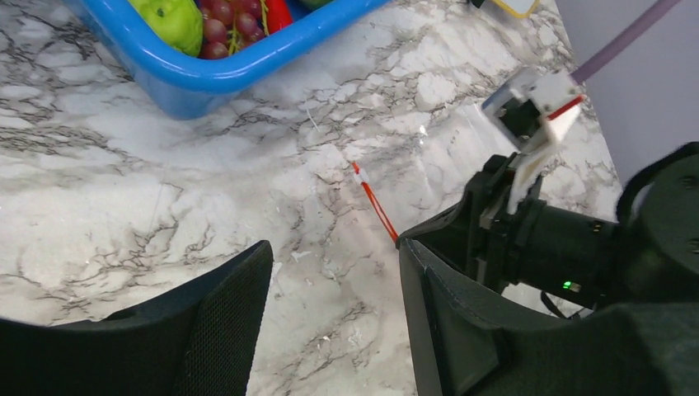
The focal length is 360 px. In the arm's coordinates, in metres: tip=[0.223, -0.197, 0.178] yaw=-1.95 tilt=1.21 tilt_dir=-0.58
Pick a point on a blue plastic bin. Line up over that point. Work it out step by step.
Blue plastic bin: at (190, 84)
Going straight down, the gripper lands at: (244, 276)
Error right in the image ~ -0.062 m
Error up in the image ~ 0.084 m
Image right, in the arm's axes = (cos(yaw), sin(yaw)) = (cos(-1.95), sin(-1.95)) = (-0.370, -0.929)
Image up, in the arm's axes = (-sin(yaw), cos(yaw)) = (0.929, -0.370)
Move = error right * image right + error up * image up = -0.062 * (-0.370, -0.929) + 0.084 * (0.929, -0.370) = (0.101, 0.027) m
New position = tip + move = (0.223, -0.197) + (0.101, 0.027) = (0.324, -0.170) m
Distance to move = sqrt(0.101**2 + 0.027**2) = 0.105 m
Lined up to begin with (within 0.02 m)? 0.105 >= 0.02, so no
